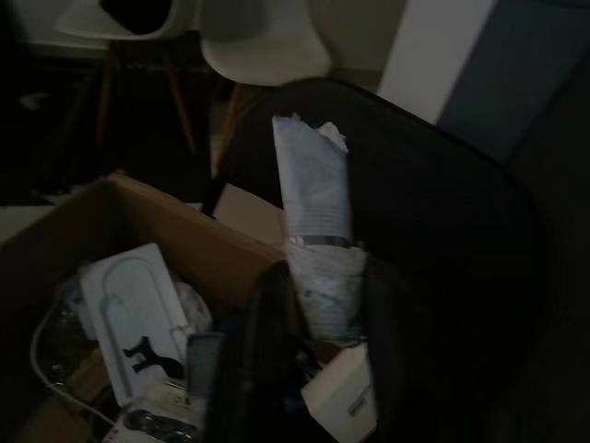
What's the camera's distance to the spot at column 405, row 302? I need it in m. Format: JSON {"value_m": 0.080}
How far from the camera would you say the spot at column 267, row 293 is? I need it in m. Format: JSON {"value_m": 0.087}
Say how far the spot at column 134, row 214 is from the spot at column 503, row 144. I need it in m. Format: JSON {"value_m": 0.481}
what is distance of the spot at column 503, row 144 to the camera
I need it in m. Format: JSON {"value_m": 0.445}
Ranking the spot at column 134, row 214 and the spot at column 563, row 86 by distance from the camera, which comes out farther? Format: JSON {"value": "spot at column 134, row 214"}
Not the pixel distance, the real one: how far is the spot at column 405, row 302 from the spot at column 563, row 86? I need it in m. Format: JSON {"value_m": 0.438}
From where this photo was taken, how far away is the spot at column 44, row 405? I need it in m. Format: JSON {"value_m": 0.448}
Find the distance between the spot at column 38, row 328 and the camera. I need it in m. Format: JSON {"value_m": 0.443}
